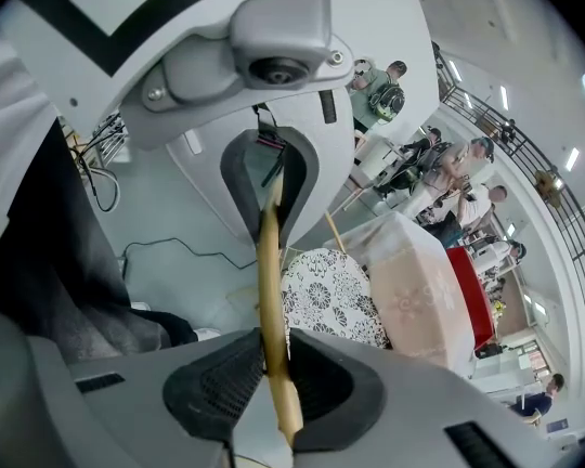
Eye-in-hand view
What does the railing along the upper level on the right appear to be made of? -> Dark metal
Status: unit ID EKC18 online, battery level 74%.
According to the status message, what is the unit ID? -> The unit ID is EKC18.
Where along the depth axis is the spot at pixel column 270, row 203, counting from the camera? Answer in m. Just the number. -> 0.139
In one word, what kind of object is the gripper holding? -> Stick
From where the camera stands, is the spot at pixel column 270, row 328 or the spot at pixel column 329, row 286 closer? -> spot at pixel column 270, row 328
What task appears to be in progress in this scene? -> The gripper appears to be holding or moving a long wooden stick.
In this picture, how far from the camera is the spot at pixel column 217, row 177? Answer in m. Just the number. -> 0.099
